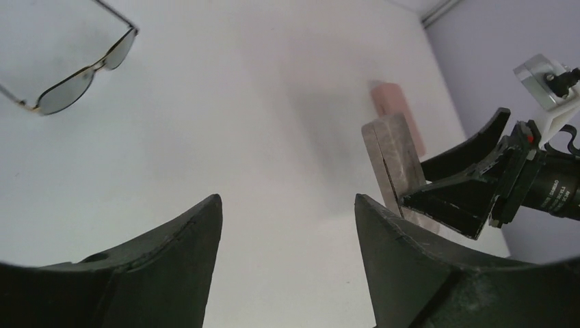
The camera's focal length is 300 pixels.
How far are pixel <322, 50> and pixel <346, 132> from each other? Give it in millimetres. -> 172 millimeters
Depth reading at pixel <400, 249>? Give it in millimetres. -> 86 millimeters
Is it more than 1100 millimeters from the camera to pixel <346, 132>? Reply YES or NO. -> NO
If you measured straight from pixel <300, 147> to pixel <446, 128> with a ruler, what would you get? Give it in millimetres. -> 466 millimeters
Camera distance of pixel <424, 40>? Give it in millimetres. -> 829 millimeters
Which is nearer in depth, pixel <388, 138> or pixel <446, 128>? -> pixel <388, 138>
